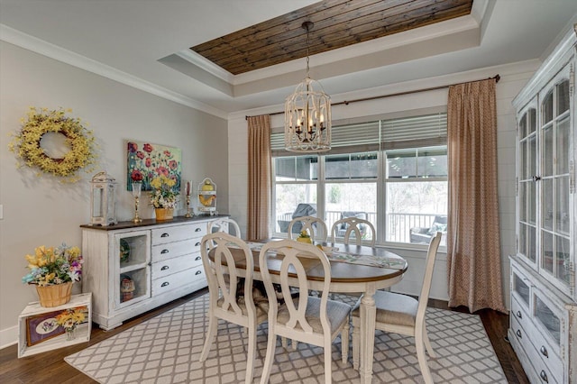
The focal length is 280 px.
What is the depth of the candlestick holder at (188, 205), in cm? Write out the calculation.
Edge pixels: (189, 194), (189, 218)
Physical span ≈ 33.0 cm
Span in the image = 218 - 194 = 24 px
Distance = focal length * physical span / span in the image = 280 * 33.0 / 24 = 385.0 cm
